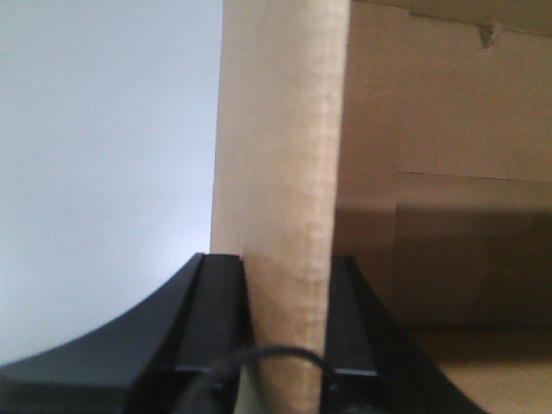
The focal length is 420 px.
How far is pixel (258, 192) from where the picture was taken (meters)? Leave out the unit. 0.102
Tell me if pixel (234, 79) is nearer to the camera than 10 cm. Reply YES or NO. NO
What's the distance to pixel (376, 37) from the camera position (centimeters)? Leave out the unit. 34.6
